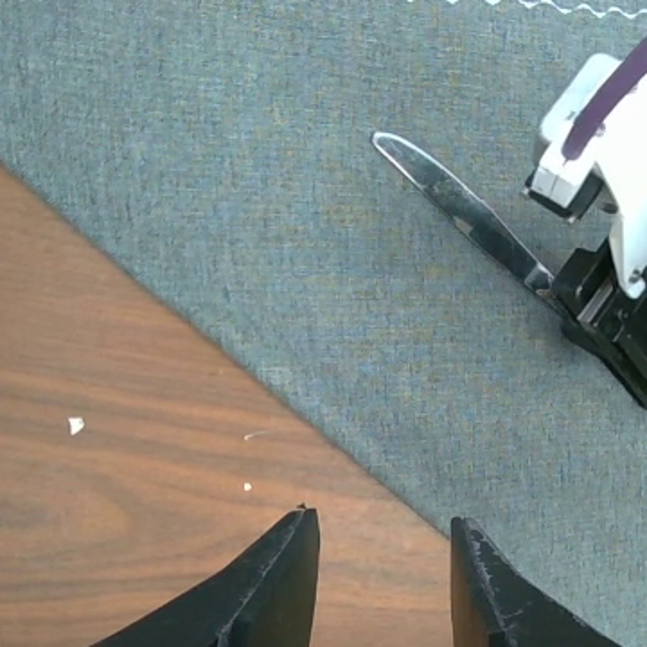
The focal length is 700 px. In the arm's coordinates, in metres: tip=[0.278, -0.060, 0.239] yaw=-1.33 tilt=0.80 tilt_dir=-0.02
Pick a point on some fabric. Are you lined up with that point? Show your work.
Fabric: pixel (191, 117)
Spot straight below the gripper: (285, 425)
Offset right in the picture ≈ -0.045 m
Offset up in the picture ≈ 0.151 m
Picture right, in the arm's axes = (cos(yaw), sin(yaw)) = (cos(-1.33), sin(-1.33)) = (0.238, -0.971)
Picture up, in the arm's axes = (-sin(yaw), cos(yaw)) = (0.971, 0.238)
Move = offset right * picture right + offset up * picture up = -0.045 * (0.238, -0.971) + 0.151 * (0.971, 0.238) = (0.136, 0.080) m
New position = tip + move = (0.278, -0.060) + (0.136, 0.080) = (0.414, 0.020) m
Distance to move = sqrt(0.136^2 + 0.080^2) = 0.158 m
Lined up (within 0.02 m)? 0.158 >= 0.02, so no
